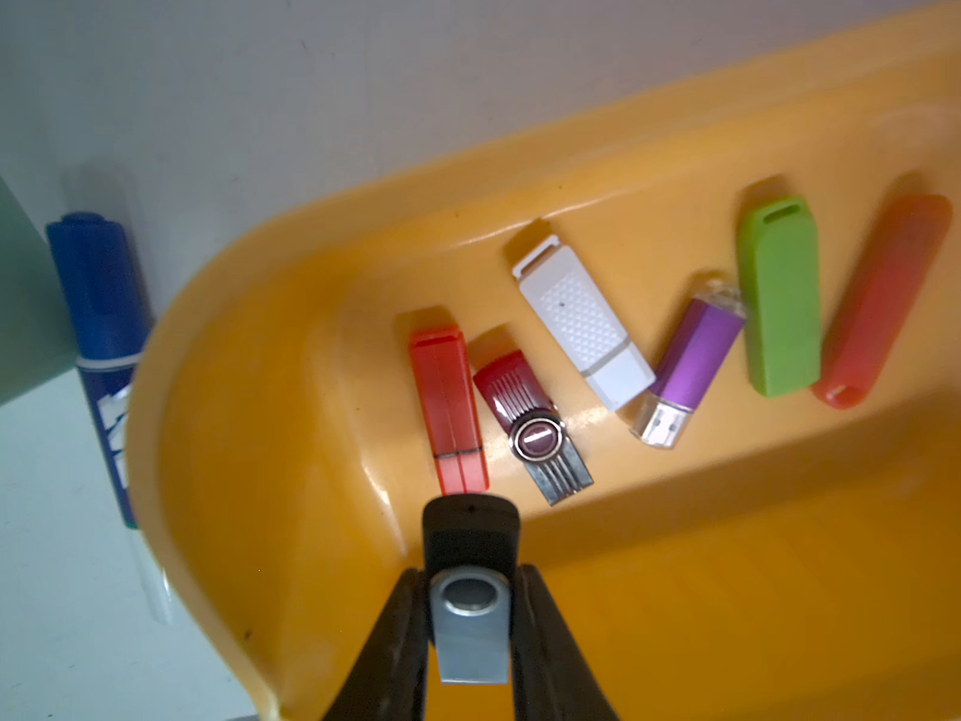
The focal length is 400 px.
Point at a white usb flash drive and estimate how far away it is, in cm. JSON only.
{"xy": [560, 291], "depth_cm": 11.6}
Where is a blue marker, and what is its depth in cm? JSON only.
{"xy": [88, 241], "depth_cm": 10.0}
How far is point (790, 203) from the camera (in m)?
0.112
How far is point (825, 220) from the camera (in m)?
0.120
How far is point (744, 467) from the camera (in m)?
0.152
